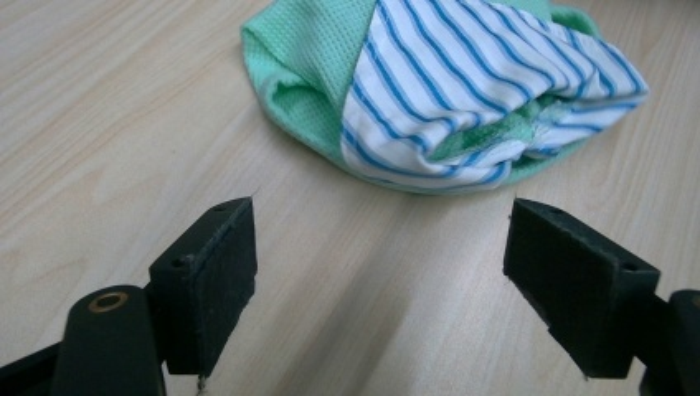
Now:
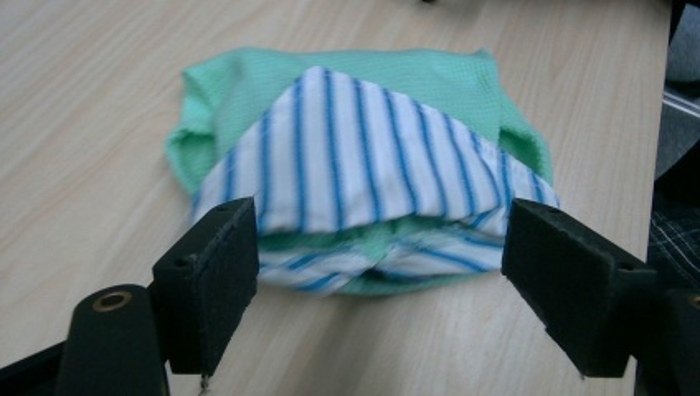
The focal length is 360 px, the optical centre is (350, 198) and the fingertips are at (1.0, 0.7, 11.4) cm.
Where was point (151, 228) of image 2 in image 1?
[240, 148]
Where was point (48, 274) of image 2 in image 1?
[138, 180]
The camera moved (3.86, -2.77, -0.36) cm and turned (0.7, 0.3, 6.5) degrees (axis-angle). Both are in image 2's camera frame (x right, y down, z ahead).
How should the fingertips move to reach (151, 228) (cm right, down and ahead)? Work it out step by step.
Match in image 1: (240, 148)
Lens distortion: small
Corrected for the turn = (240, 148) rotated by (-0.7, -0.3, -6.5) degrees = (233, 165)
Parallax in x = 233 − 151 = 82 px
Pixels from centre = 233 − 350 = -117 px
Depth = (focal length × move right − pixels from centre × move ahead) / parallax = (360 × 3.86 − (-117) × (-0.36)) / 82 = (1389.6 − 42.12) / 82 = 1347.48 / 82 = 16.4 cm
Right of the camera = (x − centre x) × depth / focal length = (151 − 350) × 16.4 / 360 = -9.1 cm
Down from the camera = (y − centre y) × depth / focal length = (228 − 198) × 16.4 / 360 = 1.4 cm
Offset = (right, down, depth) − fingertips = (-9.1, 1.4, 16.4) − (1.0, 0.7, 11.4) = (-10.1, 0.7, 5.0) cm
Would closing now pinch that exact spot? no
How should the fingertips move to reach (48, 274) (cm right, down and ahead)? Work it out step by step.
Match in image 1: (138, 180)
Lens distortion: small
Corrected for the turn = (138, 180) rotated by (-0.7, -0.3, -6.5) degrees = (135, 209)
Parallax in x = 135 − 48 = 87 px
Pixels from centre = 135 − 350 = -215 px
Depth = (focal length × move right − pixels from centre × move ahead) / parallax = (360 × 3.86 − (-215) × (-0.36)) / 87 = (1389.6 − 77.4) / 87 = 1312.2 / 87 = 15.1 cm
Right of the camera ≈ -12.8 cm
Down from the camera ≈ 3.3 cm
Offset = (right, down, depth) − fingertips = (-12.8, 3.3, 15.1) − (1.0, 0.7, 11.4) = (-13.8, 2.6, 3.7) cm
Would closing now pinch that exact spot? no
